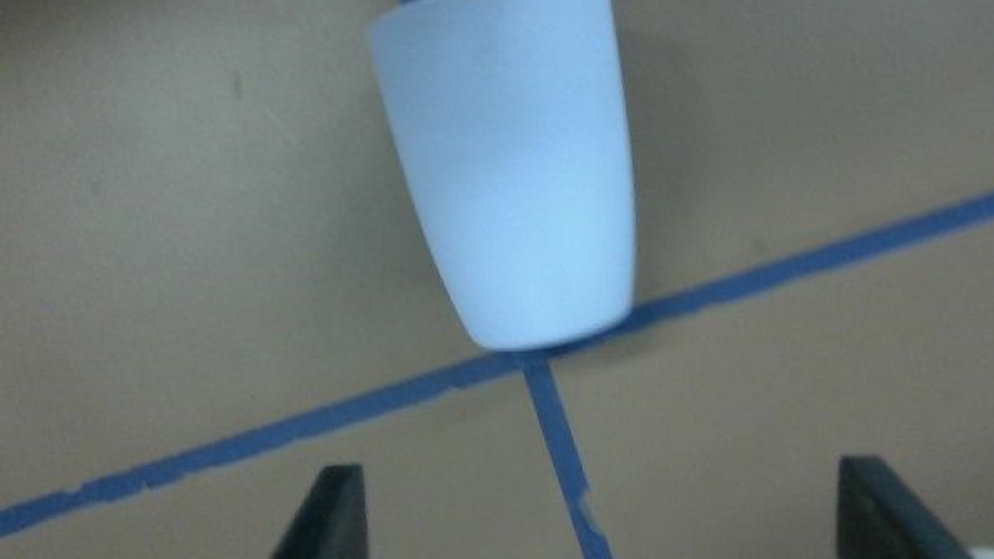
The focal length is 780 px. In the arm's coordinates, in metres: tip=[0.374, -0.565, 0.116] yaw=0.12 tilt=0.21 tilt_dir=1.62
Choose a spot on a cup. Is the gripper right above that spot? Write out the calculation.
Cup: at (496, 71)
Spot straight below the gripper: (571, 393)
Error right in the image ≈ -0.021 m
Error up in the image ≈ 0.100 m
Image right, in the arm's axes = (cos(yaw), sin(yaw)) = (cos(0.12), sin(0.12)) = (0.993, 0.120)
Image up, in the arm's axes = (-sin(yaw), cos(yaw)) = (-0.120, 0.993)
Move = error right × image right + error up × image up = -0.021 × (0.993, 0.120) + 0.100 × (-0.120, 0.993) = (-0.033, 0.097) m
Target = tip + move = (0.374, -0.565) + (-0.033, 0.097) = (0.341, -0.468) m
Length of the move = √((-0.033)² + 0.097²) = 0.102 m
Lined up (within 0.02 m)? 0.102 ≥ 0.02, so no
